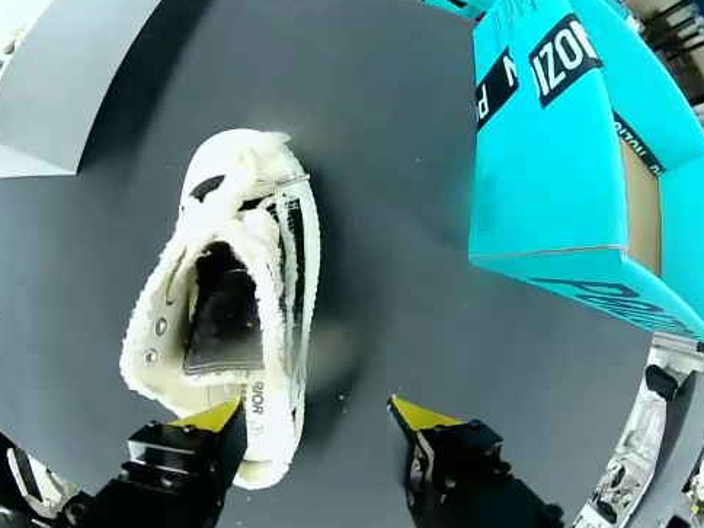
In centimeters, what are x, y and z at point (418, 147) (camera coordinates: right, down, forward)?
(5.8, -10.1, 24.8)

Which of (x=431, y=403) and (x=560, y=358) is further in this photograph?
(x=560, y=358)

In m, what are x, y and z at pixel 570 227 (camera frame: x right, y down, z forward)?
(0.116, -0.022, 0.130)

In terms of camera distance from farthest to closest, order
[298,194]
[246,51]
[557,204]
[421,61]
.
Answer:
[421,61] → [246,51] → [298,194] → [557,204]

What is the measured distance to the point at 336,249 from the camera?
0.236 m

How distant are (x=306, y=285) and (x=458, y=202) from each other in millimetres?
148

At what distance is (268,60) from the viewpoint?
9.28 inches

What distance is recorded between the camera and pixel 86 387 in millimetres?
199

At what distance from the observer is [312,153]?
0.237 metres

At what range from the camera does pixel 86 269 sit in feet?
0.674

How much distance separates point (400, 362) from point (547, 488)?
316 mm

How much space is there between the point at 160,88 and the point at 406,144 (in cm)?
24.2

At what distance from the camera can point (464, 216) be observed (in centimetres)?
25.1

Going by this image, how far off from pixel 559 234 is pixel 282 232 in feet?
0.525

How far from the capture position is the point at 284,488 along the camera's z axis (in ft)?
0.729

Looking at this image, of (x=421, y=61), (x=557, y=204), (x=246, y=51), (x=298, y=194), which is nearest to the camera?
(x=557, y=204)

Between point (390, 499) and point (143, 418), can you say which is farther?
point (390, 499)

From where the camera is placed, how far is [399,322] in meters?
0.240

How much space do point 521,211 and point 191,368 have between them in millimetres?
220

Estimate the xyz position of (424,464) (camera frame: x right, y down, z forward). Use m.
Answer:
(0.024, 0.059, 0.076)

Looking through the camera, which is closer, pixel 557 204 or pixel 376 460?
pixel 557 204

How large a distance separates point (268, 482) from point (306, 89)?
321 millimetres

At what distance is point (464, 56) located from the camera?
0.261 metres
